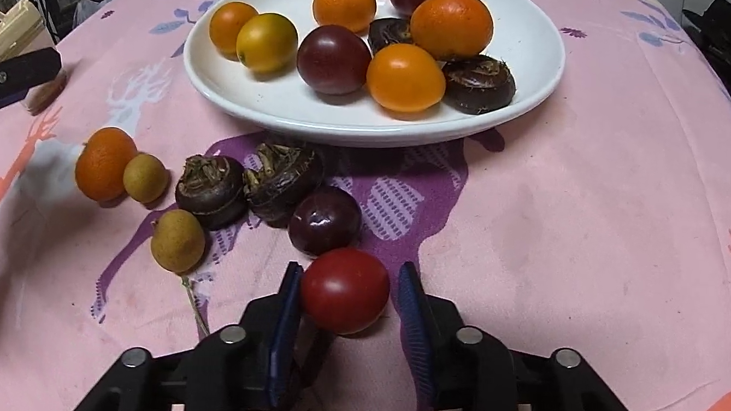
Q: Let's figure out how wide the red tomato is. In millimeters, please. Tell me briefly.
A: About 29 millimetres, judging by the image.
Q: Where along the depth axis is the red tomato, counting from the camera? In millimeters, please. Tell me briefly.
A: That's 104 millimetres.
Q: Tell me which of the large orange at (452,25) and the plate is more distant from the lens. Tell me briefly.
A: It would be the plate.
